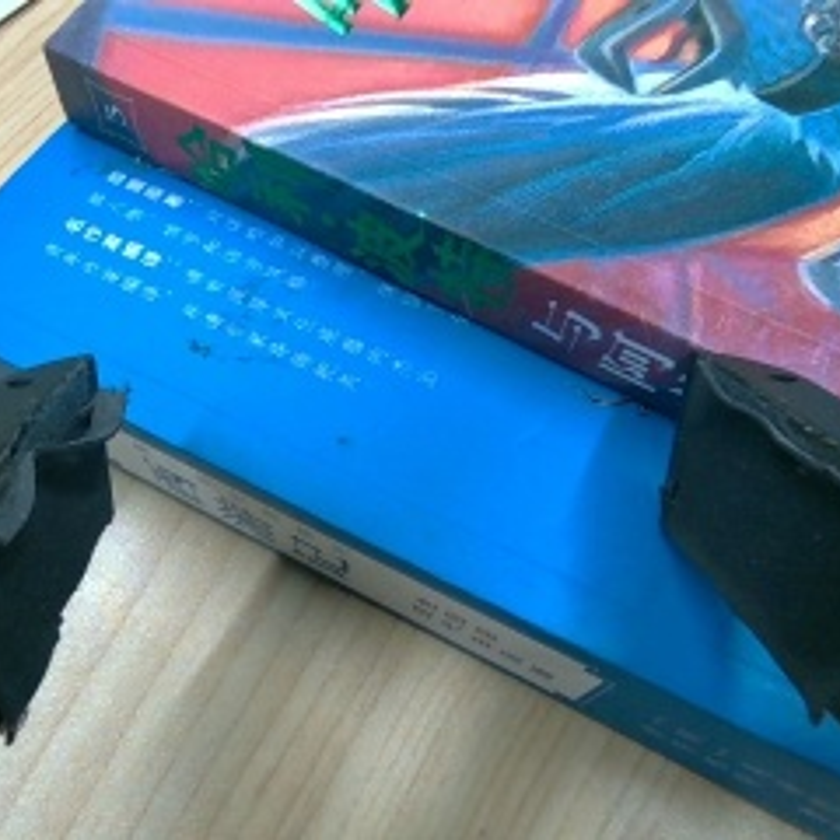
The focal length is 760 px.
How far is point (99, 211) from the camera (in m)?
0.127
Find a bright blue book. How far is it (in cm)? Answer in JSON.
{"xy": [425, 463], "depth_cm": 10.5}
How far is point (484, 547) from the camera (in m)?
0.100
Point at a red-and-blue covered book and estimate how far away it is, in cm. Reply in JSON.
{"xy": [568, 159], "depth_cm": 10.8}
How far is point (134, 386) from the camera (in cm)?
11.3
